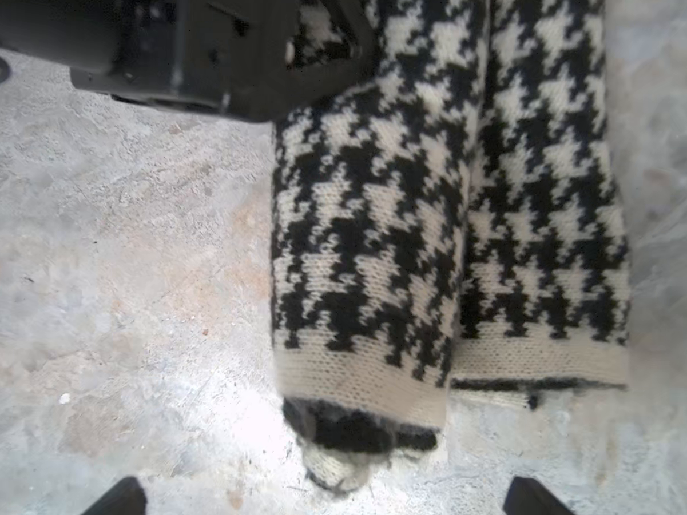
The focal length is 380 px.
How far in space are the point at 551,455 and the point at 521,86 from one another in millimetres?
169

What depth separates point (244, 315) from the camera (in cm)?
23.3

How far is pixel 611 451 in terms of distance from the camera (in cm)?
18.6

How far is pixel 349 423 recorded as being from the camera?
12.3 cm

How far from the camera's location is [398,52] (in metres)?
0.164

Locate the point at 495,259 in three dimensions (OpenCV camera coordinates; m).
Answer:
(0.069, 0.001, 0.181)

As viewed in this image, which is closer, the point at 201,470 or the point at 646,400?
the point at 646,400

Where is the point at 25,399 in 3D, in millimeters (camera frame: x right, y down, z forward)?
(-234, 97, 268)

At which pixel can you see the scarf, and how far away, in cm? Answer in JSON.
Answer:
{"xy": [385, 238], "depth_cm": 13.9}

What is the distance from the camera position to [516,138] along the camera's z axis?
191 millimetres

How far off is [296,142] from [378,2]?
66 mm

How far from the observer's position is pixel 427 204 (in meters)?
0.148

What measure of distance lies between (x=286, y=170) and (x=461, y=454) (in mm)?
161

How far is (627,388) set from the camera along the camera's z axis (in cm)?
18.6

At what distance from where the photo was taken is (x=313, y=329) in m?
0.130

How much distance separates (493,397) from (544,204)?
0.303 ft

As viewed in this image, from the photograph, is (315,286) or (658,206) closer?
(315,286)

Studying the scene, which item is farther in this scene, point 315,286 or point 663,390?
point 663,390
